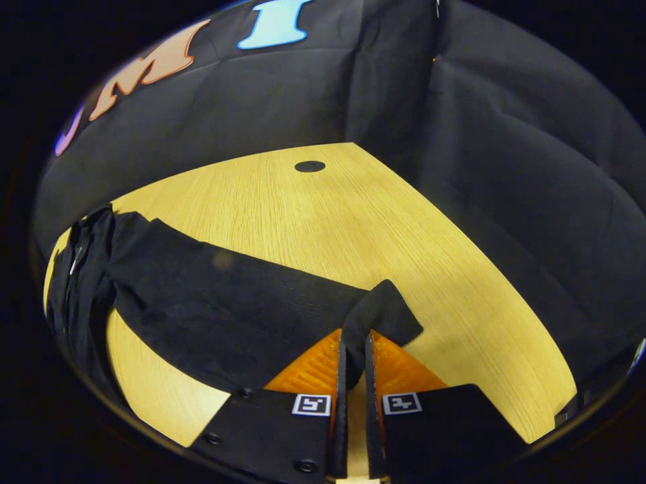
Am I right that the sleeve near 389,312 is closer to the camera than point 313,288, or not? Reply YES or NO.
YES
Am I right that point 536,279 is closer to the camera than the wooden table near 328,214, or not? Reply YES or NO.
NO
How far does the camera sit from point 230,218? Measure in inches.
10.1
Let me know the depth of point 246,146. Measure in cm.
47.8
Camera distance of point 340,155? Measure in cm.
40.8
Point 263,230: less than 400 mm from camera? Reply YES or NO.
YES
